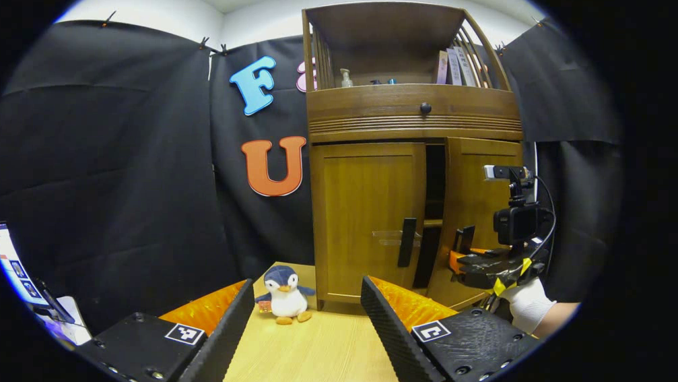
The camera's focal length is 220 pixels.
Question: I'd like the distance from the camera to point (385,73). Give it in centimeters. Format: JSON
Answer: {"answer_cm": 68.8}

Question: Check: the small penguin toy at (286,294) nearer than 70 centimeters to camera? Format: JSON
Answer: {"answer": true}

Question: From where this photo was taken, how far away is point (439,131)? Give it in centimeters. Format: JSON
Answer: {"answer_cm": 41.3}

